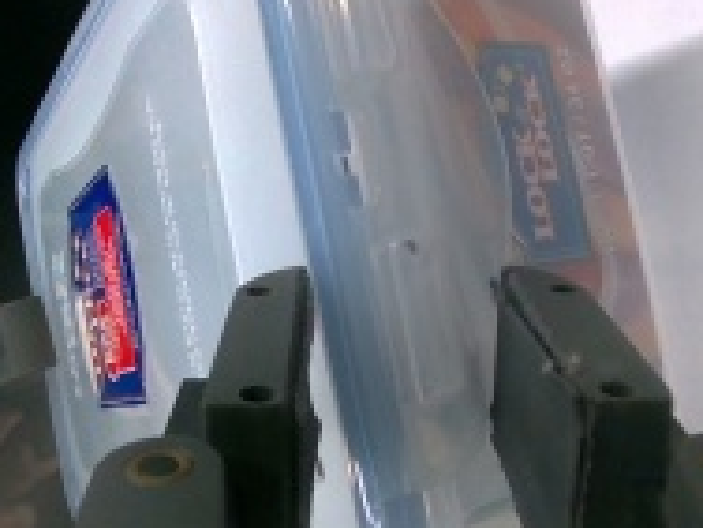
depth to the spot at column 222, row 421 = 8 centimeters
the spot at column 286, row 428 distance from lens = 8 centimeters
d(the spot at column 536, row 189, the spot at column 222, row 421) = 9 centimeters
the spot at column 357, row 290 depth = 11 centimeters
